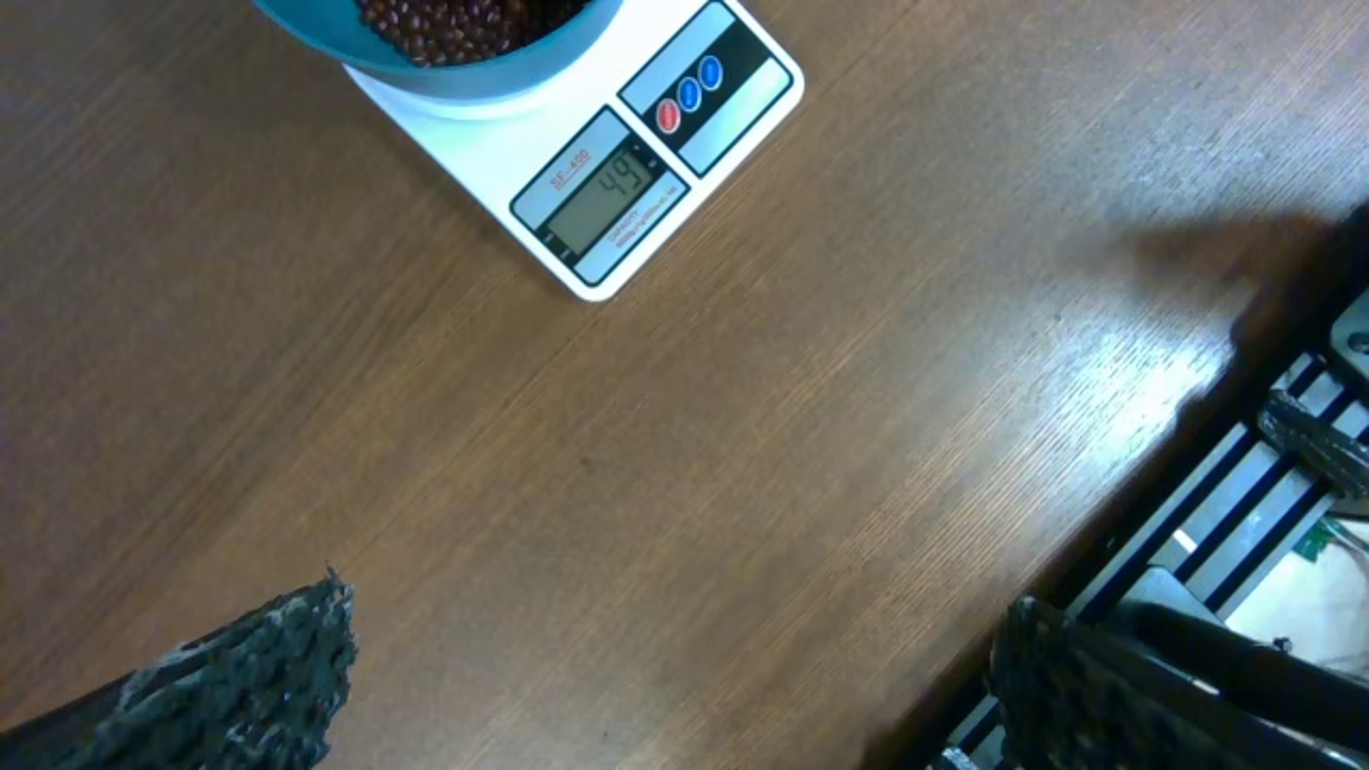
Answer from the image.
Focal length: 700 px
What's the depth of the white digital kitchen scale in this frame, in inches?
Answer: 12.8 inches
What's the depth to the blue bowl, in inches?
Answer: 11.4 inches
